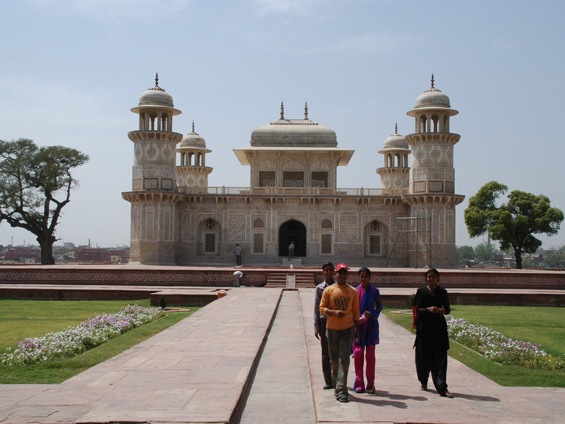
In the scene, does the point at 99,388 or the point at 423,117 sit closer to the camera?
the point at 99,388

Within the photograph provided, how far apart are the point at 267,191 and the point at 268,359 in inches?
953

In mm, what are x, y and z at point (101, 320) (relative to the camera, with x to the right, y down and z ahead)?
(-3197, 1908, 10908)

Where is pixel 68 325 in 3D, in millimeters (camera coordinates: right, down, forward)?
(-4023, 2136, 11639)

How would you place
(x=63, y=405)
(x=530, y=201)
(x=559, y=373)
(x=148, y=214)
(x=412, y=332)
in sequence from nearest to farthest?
(x=63, y=405)
(x=559, y=373)
(x=412, y=332)
(x=148, y=214)
(x=530, y=201)

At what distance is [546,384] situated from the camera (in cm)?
681

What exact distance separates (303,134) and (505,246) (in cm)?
1417

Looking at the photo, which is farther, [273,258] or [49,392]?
[273,258]

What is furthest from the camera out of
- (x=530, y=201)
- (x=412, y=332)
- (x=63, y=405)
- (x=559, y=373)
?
(x=530, y=201)

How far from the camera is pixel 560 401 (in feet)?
19.1

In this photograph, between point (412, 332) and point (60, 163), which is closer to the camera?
point (412, 332)

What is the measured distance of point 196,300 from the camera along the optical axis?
16.0 m

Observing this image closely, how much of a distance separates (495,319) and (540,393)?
7937mm

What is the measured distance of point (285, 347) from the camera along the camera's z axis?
29.9ft

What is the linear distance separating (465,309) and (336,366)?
10.8 meters

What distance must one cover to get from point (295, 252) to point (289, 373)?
2544 centimetres

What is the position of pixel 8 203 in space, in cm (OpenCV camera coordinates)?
(-1470, -44, 3325)

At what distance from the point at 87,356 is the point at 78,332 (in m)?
1.16

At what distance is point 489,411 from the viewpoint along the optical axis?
17.6ft

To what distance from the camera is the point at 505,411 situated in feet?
17.6

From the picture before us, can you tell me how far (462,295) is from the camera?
17.6 meters

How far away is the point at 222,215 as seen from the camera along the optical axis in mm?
32206

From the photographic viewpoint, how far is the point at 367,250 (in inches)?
1266
